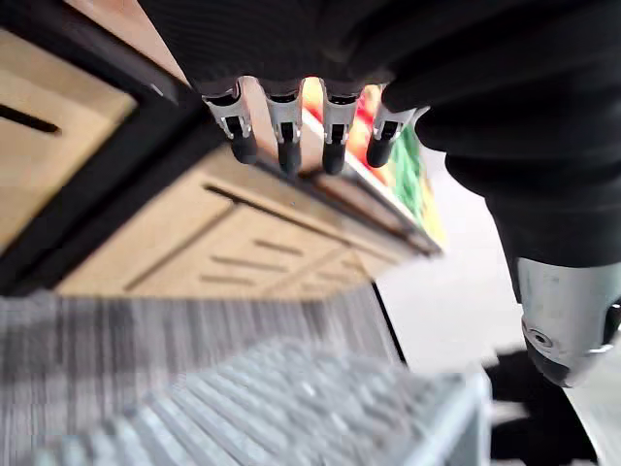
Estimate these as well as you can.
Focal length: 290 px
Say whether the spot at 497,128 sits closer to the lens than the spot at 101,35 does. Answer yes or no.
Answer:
yes
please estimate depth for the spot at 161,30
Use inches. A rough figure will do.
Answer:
3 in
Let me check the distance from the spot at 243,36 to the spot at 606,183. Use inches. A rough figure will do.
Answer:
4 in
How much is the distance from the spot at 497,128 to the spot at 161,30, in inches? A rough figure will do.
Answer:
4 in
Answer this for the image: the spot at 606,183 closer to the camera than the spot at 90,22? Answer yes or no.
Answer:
yes
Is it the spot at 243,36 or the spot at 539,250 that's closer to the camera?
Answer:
the spot at 243,36
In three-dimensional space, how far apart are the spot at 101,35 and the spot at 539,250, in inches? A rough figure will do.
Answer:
11 in
